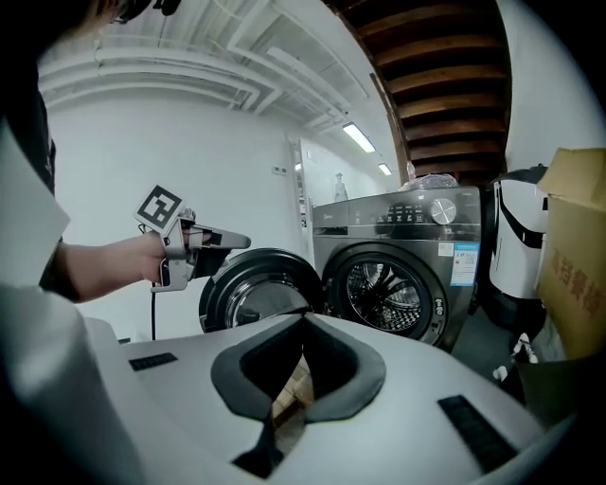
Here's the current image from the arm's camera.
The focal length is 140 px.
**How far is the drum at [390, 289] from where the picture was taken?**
Estimated at 0.81m.

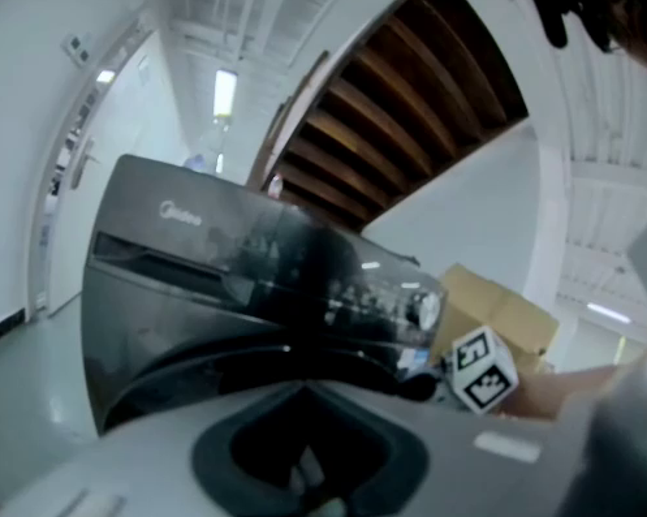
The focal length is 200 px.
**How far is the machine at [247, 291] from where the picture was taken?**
Estimated at 0.20m.

